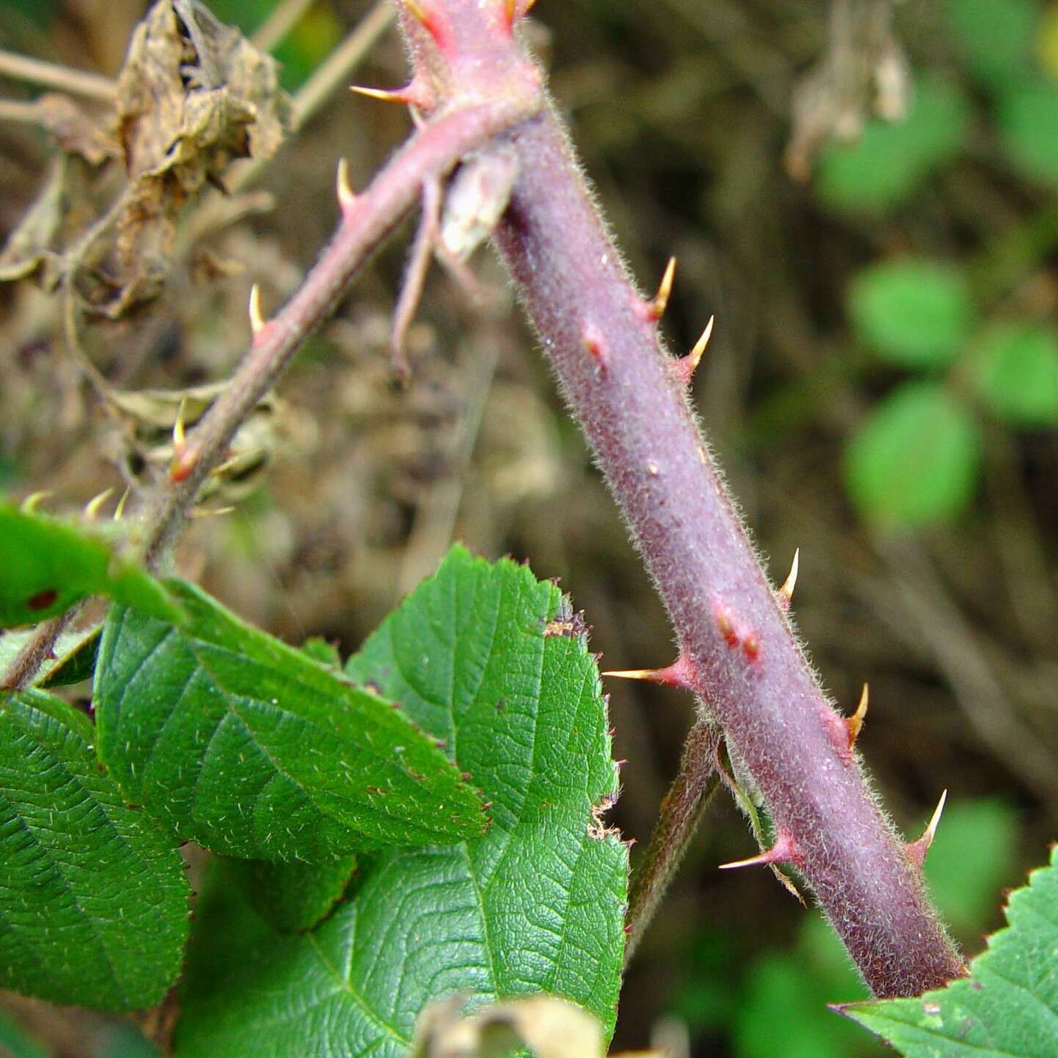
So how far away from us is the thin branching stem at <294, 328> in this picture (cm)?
about 14.8 centimetres
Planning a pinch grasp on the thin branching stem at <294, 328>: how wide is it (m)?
about 0.003 metres
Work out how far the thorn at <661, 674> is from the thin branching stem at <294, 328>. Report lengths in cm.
about 4.5 centimetres
